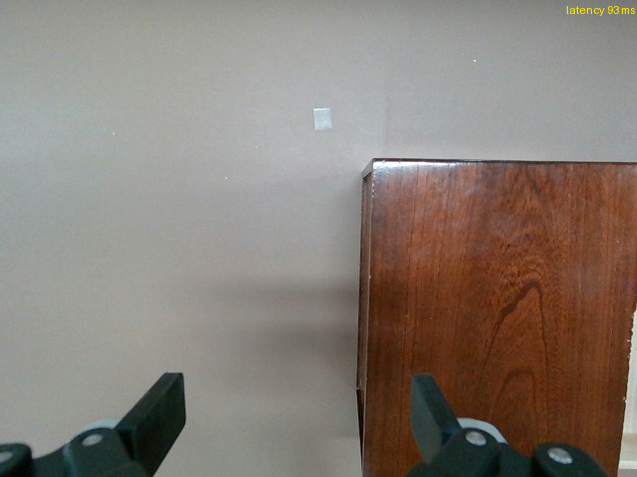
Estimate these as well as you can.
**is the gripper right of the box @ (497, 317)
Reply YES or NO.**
NO.

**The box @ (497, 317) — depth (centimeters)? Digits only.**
37.3

